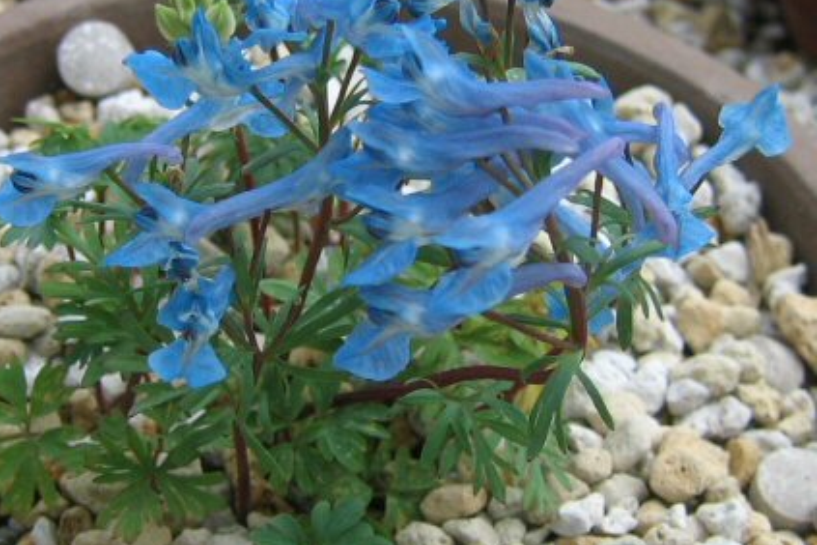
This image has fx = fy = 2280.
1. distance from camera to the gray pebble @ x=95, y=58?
0.339 m
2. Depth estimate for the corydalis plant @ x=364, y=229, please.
0.236 m
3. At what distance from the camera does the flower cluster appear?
0.221 m
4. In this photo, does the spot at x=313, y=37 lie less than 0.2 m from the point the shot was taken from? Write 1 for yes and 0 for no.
0
